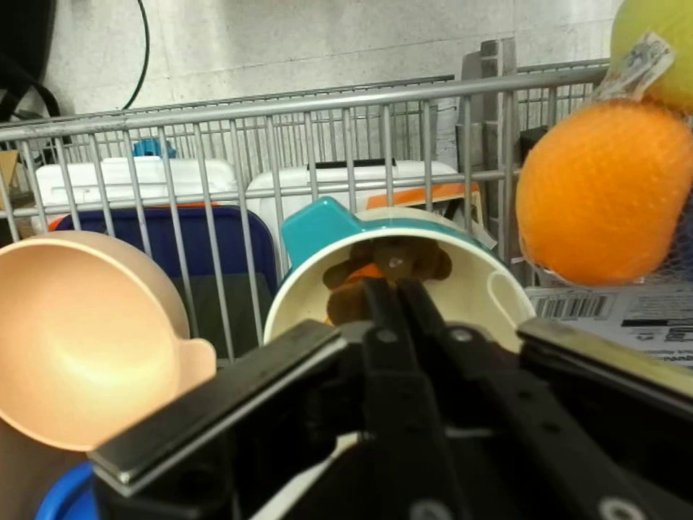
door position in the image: Door not found
the spot at [189, 371] depth (inches): 10
